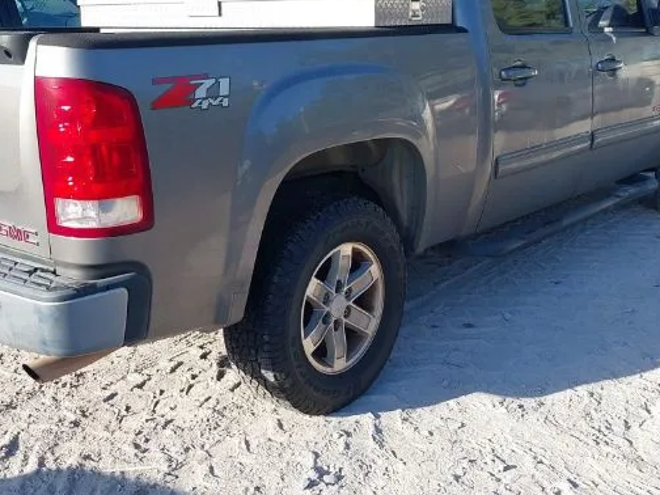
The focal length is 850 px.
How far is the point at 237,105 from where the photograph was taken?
265cm

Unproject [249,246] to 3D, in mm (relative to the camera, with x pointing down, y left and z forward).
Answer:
(-3, 271, 2839)

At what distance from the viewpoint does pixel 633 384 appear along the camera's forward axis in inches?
148

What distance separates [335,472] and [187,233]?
1.03 m

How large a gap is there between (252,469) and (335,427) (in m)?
0.42

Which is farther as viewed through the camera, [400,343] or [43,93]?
[400,343]

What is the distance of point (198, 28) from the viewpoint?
4.07m

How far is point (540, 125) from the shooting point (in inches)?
164

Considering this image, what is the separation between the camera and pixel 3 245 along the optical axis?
104 inches

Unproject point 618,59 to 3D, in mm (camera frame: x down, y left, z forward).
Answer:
(-1051, -1604, 4808)

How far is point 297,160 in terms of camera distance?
2901mm

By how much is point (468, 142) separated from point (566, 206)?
2.15 meters

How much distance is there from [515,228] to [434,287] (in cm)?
58

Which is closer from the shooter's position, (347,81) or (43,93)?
(43,93)

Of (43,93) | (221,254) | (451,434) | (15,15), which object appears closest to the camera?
(43,93)

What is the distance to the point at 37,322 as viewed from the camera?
2.40 meters

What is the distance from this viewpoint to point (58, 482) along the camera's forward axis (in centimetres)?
290

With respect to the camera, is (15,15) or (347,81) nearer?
(347,81)

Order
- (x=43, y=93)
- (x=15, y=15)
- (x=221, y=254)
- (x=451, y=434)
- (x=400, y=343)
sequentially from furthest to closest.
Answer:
1. (x=15, y=15)
2. (x=400, y=343)
3. (x=451, y=434)
4. (x=221, y=254)
5. (x=43, y=93)

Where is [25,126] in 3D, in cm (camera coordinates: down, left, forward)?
(-35, 88, 237)

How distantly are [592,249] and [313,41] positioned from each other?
122 inches

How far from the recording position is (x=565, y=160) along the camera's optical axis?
4502mm

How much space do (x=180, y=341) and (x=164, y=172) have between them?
1671mm
